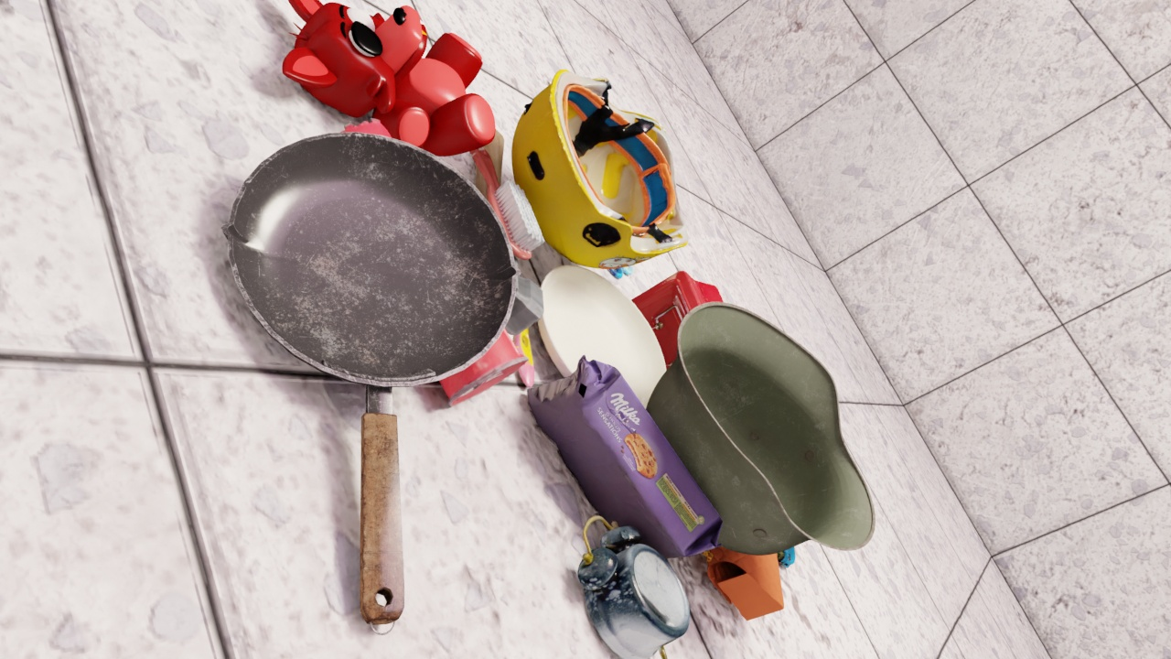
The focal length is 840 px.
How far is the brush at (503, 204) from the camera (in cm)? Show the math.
Edges: (476, 149), (529, 259)
Actual size parallel to the image plane ≈ 12.1 cm
Size in the image = √((529 - 476)² + (259 - 149)²) = 122 px
Distance = focal length × actual size / size in the image = 840 × 12.1 / 122 = 83.3 cm
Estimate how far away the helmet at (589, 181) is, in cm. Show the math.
Edges: (599, 79), (599, 268)
Actual size parallel to the image plane ≈ 20.9 cm
Size in the image = 268 - 79 = 189 px
Distance = focal length × actual size / size in the image = 840 × 20.9 / 189 = 92.9 cm
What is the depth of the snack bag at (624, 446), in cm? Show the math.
Edges: (578, 361), (709, 550)
Actual size parallel to the image plane ≈ 20.7 cm
Size in the image = √((709 - 578)² + (550 - 361)²) = 230 px
Distance = focal length × actual size / size in the image = 840 × 20.7 / 230 = 75.6 cm
